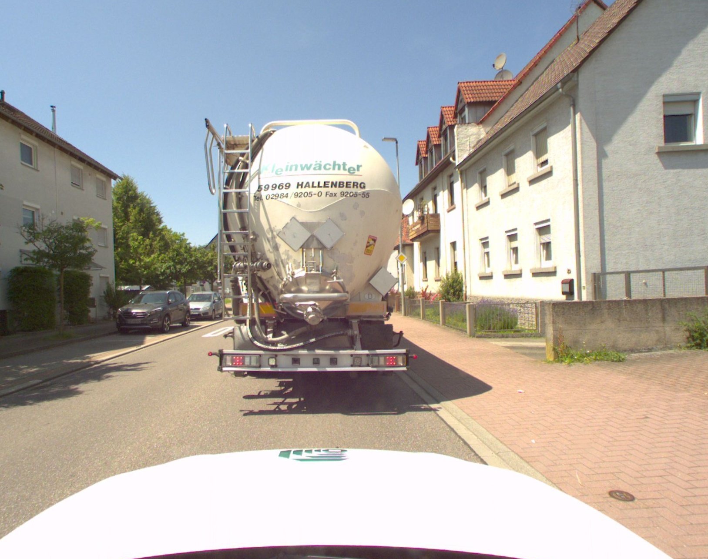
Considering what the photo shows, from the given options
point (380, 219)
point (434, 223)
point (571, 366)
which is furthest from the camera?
point (434, 223)

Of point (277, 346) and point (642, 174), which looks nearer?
point (277, 346)

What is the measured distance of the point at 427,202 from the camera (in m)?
26.2

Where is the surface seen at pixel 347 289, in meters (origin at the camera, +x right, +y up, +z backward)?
(-0.13, -0.14, -5.61)

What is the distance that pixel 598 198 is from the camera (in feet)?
39.1

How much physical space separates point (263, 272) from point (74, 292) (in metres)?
16.2

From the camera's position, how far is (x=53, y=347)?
11447 mm

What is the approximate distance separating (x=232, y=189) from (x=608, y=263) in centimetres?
1045

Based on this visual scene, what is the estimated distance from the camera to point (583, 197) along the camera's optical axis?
39.0 ft

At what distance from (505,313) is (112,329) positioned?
14583 millimetres

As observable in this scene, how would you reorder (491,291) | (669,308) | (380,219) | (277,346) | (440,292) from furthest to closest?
(440,292) → (491,291) → (669,308) → (380,219) → (277,346)

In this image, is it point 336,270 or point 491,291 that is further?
point 491,291

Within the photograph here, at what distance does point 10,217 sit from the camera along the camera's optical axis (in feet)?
49.8

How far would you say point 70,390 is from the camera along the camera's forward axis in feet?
21.2

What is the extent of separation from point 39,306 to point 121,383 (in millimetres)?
10986

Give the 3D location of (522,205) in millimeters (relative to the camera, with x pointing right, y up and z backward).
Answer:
(5598, 2448, -15144)

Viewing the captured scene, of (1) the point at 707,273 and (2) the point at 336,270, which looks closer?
(2) the point at 336,270

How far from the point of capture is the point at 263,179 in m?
5.35

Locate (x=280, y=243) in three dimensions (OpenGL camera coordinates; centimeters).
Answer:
(-96, 45, -531)

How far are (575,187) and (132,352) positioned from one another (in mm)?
12750

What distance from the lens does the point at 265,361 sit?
5191 millimetres

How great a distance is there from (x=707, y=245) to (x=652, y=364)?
6.99 meters

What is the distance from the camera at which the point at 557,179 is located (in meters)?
13.1
